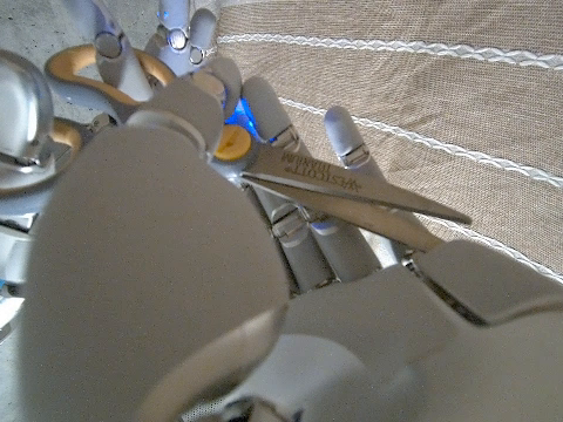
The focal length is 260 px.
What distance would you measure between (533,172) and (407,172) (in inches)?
6.09

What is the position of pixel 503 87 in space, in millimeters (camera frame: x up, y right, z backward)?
(134, 262, -302)

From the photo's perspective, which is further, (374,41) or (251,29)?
(251,29)

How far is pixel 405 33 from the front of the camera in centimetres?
36.1

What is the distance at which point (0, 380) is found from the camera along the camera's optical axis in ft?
2.732

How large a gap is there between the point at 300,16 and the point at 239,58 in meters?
0.201

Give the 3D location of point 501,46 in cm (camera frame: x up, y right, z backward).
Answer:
(17.1, 25.0, -29.2)

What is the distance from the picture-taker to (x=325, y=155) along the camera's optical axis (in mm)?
553

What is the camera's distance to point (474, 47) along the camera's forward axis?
310 millimetres

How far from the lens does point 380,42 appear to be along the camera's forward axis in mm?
389

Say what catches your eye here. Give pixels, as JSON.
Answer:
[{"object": "scissors", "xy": [366, 192]}]

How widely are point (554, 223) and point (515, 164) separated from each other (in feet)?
0.268

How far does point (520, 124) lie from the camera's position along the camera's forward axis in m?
0.304

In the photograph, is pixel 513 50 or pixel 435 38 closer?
pixel 513 50

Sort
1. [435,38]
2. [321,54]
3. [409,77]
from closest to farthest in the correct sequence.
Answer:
[435,38] → [409,77] → [321,54]

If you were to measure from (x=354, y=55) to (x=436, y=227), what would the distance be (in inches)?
11.49

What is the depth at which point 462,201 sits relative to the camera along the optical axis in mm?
382

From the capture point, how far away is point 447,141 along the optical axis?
36.7 cm
